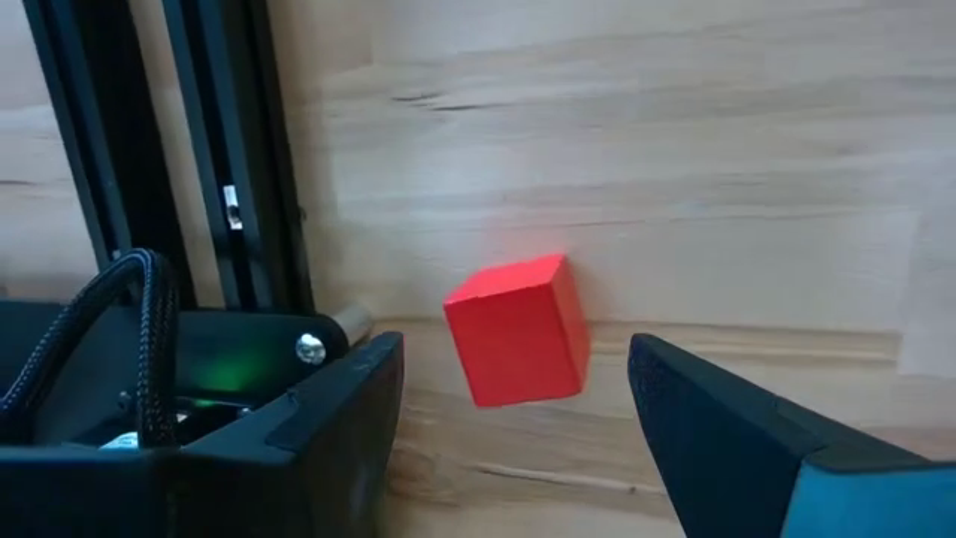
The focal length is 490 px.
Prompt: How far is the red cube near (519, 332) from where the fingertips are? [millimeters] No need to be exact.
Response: 12

